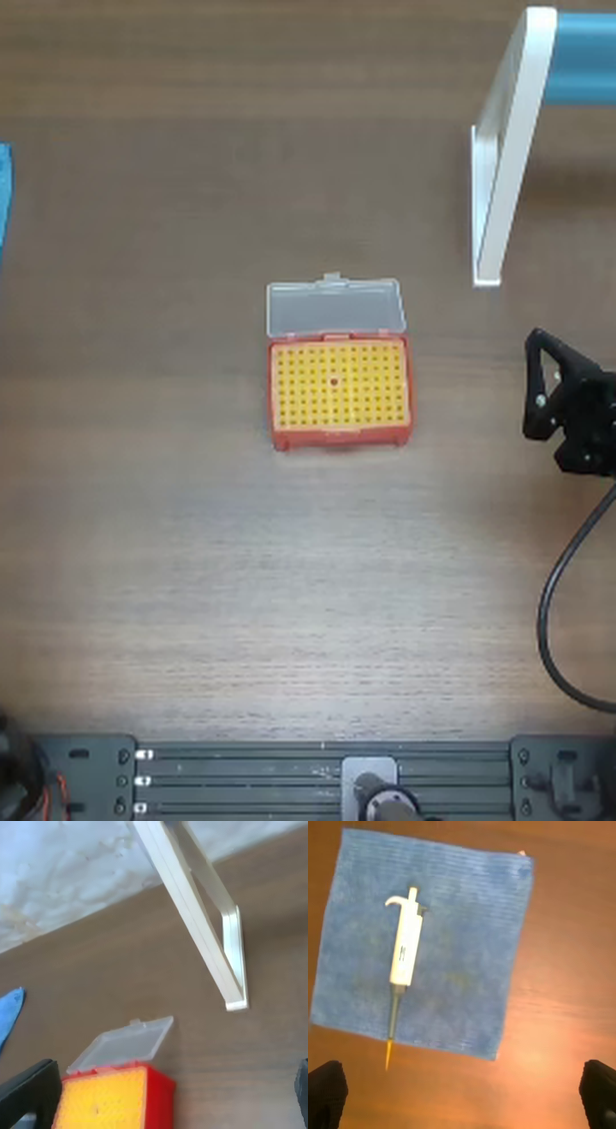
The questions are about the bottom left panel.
For the fingers to line up with the tip box @ [119, 1090], the hand should shift 6.1 cm to the left.
In the camera picture, the jaws need to travel toward the tip box @ [119, 1090] by going down.
The along-axis distance from the fingertips to the tip box @ [119, 1090] works out to 12.3 cm.
